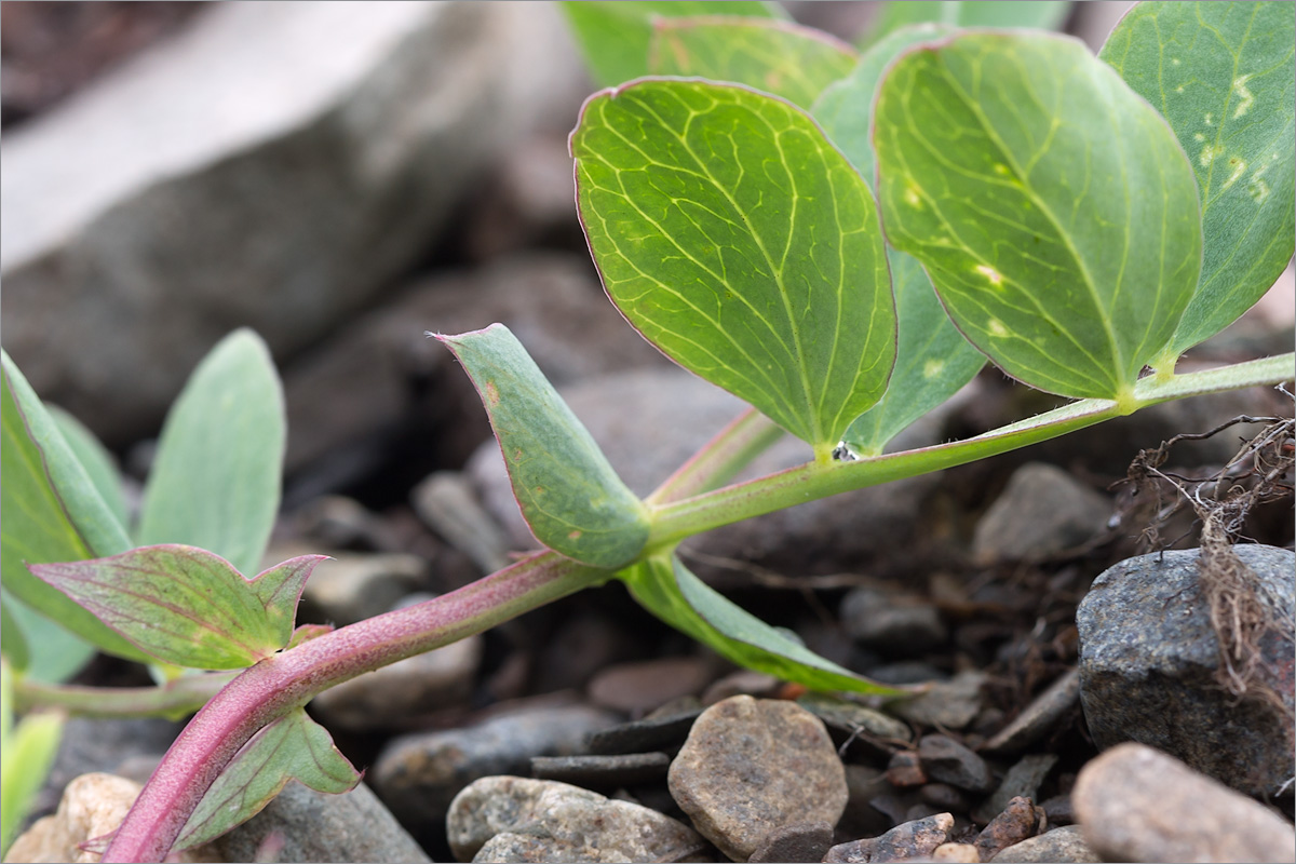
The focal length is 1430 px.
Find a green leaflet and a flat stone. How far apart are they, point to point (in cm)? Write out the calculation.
Green leaflet: at (740, 247), depth: about 11.7 cm
Flat stone: at (603, 770), depth: about 13.5 cm
Gap in the image plane: about 4.8 cm
Depth gap = 13.5 - 11.7 = 1.8 cm
Total distance = sqrt(gap in the image plane^2 + depth gap^2) = sqrt(4.8^2 + 1.8^2) = 5.1 cm
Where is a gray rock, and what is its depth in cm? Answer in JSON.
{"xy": [474, 757], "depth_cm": 15.7}
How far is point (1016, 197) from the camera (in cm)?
10.6
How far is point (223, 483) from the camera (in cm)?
16.4
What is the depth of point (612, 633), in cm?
18.9
